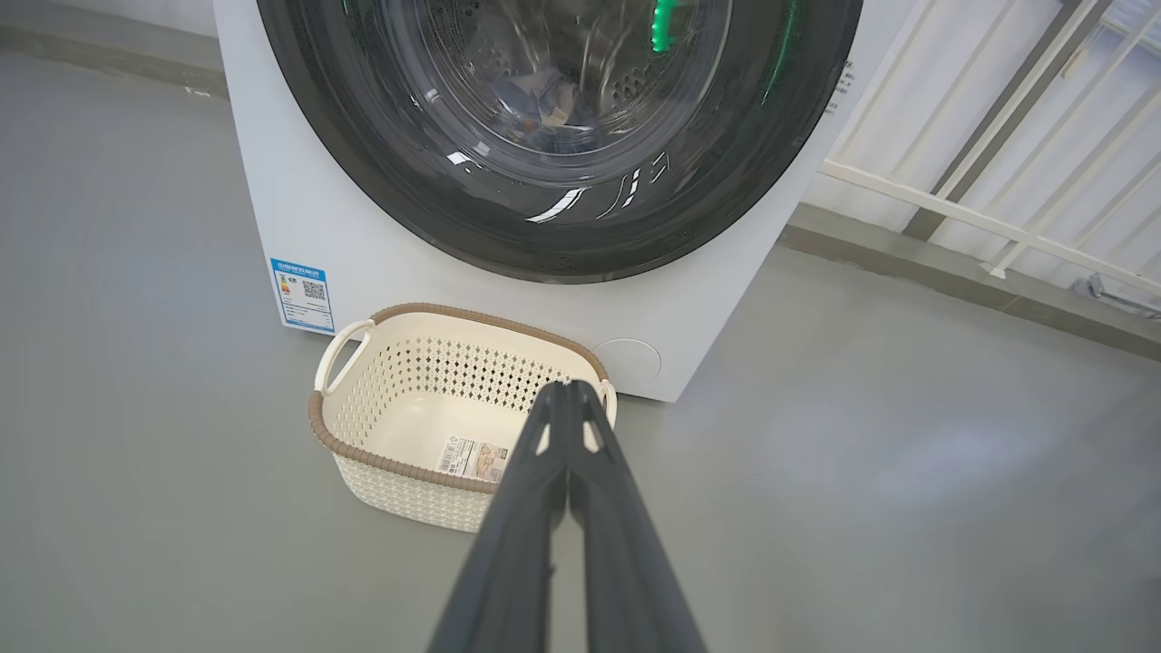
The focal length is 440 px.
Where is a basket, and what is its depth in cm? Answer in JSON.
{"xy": [421, 406], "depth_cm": 56.0}
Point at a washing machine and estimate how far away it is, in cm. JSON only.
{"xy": [533, 161], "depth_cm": 43.9}
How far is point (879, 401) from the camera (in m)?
0.81
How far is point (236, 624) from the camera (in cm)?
35.5
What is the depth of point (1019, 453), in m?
0.79
